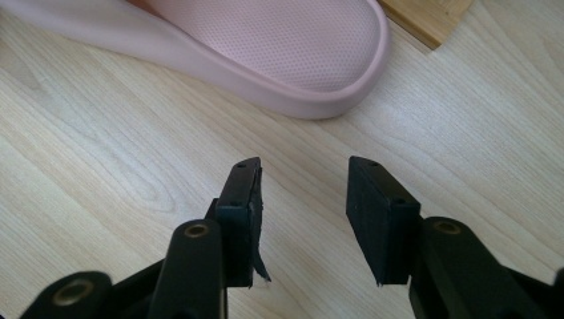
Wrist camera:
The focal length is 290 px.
The image puts the counter @ x=100, y=165 at a depth of 18.5 centimetres.
The distance between the lens and pixel x=49, y=125 is 18.7 centimetres.
A string stretched from the counter @ x=100, y=165 to pixel x=431, y=13 would measure 23.0 centimetres.
Pixel x=217, y=245 has a depth from the camera of 6.5 centimetres.
By my estimate, pixel x=431, y=13 is 17.9 centimetres from the camera.
distance from pixel x=49, y=125 to pixel x=51, y=234 is roughly 7.0 centimetres
The distance from the camera to pixel x=310, y=197 is 18.2 centimetres.
From where the picture was taken, pixel x=301, y=129 is about 18.5 centimetres away.
